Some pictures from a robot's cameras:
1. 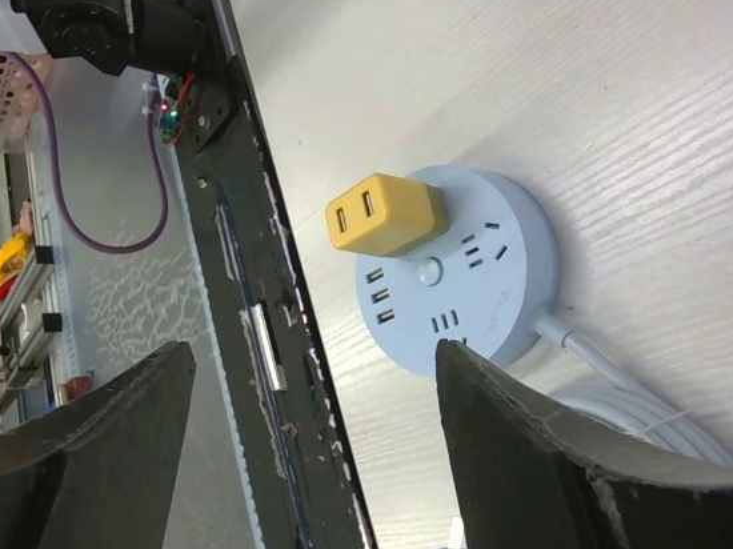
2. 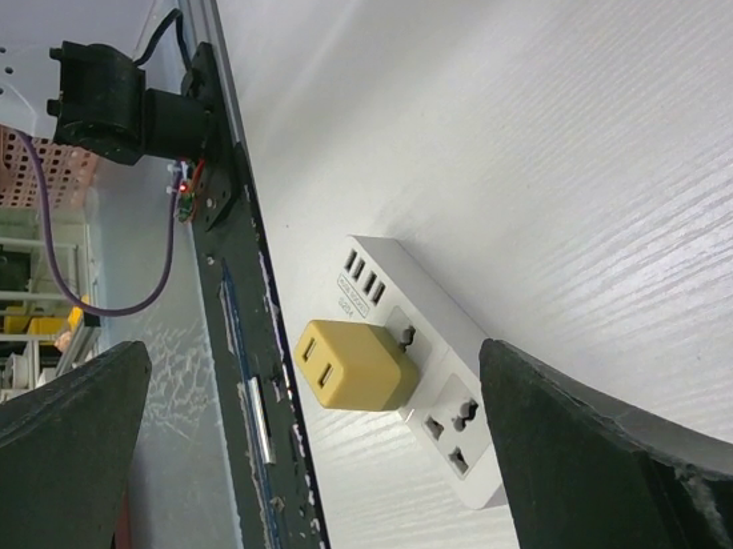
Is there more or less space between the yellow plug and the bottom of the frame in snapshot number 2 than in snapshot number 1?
Less.

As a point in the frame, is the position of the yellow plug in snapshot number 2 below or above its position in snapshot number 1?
Below.

